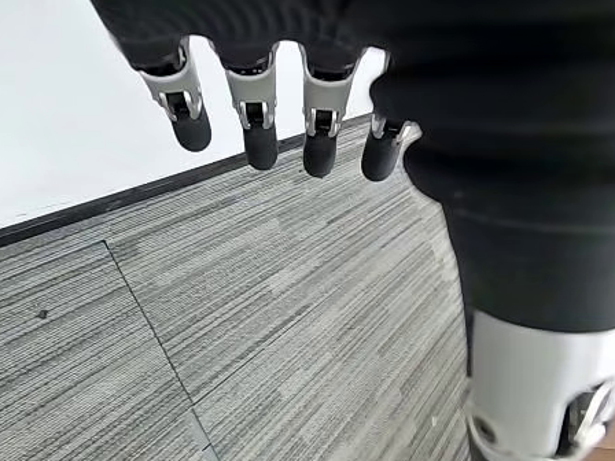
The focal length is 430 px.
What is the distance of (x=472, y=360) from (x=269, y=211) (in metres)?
0.828

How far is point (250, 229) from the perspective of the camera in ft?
2.789

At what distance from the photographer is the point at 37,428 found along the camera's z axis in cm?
51.7

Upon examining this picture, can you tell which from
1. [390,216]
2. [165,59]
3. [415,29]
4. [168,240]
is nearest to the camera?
[415,29]

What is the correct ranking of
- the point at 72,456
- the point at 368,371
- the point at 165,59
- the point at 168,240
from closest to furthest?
the point at 165,59 → the point at 72,456 → the point at 168,240 → the point at 368,371

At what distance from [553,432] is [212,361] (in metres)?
0.704

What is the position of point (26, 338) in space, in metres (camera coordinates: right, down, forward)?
(-0.366, 0.140, 0.537)

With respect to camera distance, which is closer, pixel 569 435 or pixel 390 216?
pixel 569 435

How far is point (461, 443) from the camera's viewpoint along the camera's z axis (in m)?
1.286

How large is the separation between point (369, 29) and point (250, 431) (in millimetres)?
785

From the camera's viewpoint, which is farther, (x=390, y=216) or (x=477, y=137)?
(x=390, y=216)

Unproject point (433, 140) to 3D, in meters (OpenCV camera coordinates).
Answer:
(0.018, -0.013, 0.066)

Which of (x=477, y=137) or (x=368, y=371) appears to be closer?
(x=477, y=137)

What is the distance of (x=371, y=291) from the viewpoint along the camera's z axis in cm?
109.9

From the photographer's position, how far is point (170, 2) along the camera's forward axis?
0.257 ft

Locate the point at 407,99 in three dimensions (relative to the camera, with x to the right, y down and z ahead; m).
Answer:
(0.014, -0.018, 0.064)

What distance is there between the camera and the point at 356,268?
107.4 centimetres

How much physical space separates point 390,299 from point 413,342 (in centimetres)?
15.4

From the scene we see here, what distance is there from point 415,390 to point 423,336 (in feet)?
0.528

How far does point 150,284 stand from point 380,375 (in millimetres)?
641

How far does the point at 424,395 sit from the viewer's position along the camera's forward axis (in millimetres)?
1188

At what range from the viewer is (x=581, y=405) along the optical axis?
0.231 ft

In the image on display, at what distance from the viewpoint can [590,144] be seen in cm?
5.3
